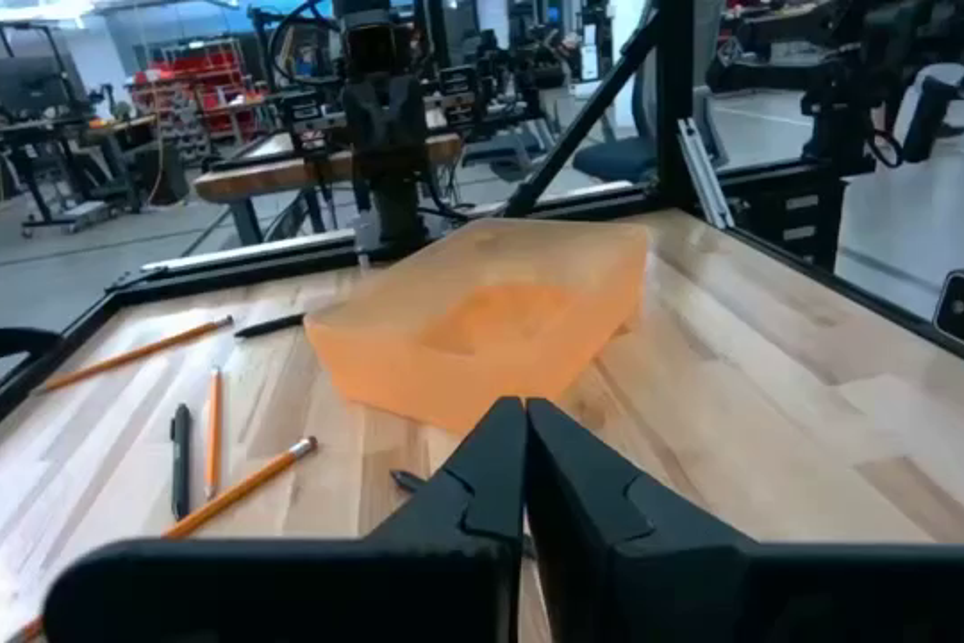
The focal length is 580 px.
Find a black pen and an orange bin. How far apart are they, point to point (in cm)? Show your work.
Black pen: pixel (179, 425), depth ≈ 44.1 cm
Orange bin: pixel (484, 320), depth ≈ 54.0 cm
Gap across the image ≈ 24.9 cm
Depth gap = 54.0 − 44.1 = 9.9 cm
Total distance = √(gap across the image² + depth gap²) = √(24.9² + 9.9²) = 26.8 cm
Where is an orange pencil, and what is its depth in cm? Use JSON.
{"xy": [131, 356], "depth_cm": 57.9}
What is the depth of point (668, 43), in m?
0.680
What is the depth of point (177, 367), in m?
0.549
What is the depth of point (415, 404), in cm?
40.5
